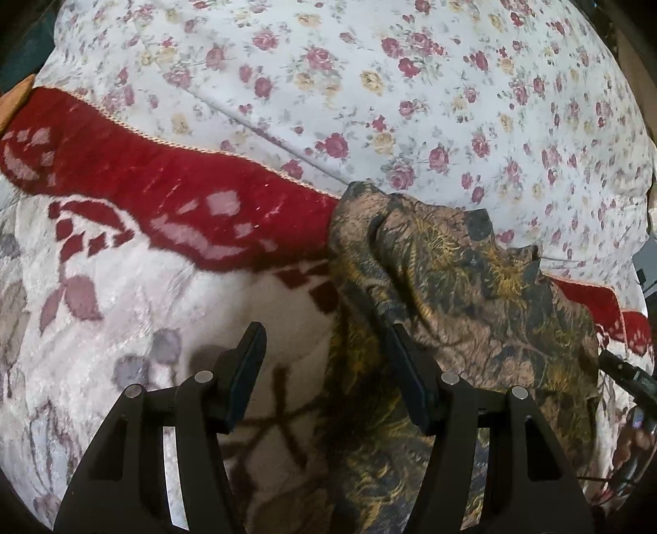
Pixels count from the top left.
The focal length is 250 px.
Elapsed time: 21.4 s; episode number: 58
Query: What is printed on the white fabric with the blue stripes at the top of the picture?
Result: It has flowers, not blue stripes.
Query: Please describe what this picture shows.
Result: Black gripper fingers are positioned over bedding with floral patterns and a deep red band, on which a crumpled piece of dark patterned cloth is lying.
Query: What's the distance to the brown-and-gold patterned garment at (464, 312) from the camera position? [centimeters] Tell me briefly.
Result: About 15.8 cm from the camera.
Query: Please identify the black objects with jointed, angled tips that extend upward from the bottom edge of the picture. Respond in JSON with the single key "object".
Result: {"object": "gripper fingers"}
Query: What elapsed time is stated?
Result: The stated elapsed time is 21.4 s.
